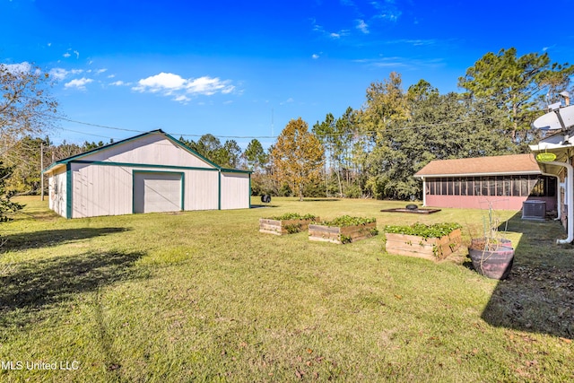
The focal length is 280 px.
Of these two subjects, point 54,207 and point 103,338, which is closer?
point 103,338

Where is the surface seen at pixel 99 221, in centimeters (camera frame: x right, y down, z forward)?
(-819, 129, 1219)

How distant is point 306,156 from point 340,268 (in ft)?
79.9

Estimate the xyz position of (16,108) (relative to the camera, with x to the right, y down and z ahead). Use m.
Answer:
(-8.64, -2.64, 8.94)

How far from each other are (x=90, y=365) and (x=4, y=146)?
10.5m

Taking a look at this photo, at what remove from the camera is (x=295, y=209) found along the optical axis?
18859 mm

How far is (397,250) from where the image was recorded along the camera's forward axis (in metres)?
5.96

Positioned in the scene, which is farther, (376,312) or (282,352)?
(376,312)

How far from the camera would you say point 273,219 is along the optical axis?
8922 mm

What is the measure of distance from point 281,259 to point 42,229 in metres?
9.54

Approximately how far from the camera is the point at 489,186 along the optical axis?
57.3 feet

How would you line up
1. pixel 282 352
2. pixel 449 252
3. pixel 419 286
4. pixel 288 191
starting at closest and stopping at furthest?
pixel 282 352, pixel 419 286, pixel 449 252, pixel 288 191

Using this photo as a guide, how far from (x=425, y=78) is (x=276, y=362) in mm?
40445

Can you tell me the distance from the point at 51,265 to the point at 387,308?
5853 mm

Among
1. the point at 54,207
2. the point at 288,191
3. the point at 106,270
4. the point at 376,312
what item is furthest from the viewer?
the point at 288,191

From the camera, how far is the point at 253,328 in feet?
9.60

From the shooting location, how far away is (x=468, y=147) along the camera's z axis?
78.1 feet

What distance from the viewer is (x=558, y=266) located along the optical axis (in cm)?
514

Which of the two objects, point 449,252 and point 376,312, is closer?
point 376,312

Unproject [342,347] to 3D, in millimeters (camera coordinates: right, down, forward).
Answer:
(512, 1448, 2594)

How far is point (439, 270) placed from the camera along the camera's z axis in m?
4.91

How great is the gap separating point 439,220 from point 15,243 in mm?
14562

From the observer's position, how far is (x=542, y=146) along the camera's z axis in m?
6.18
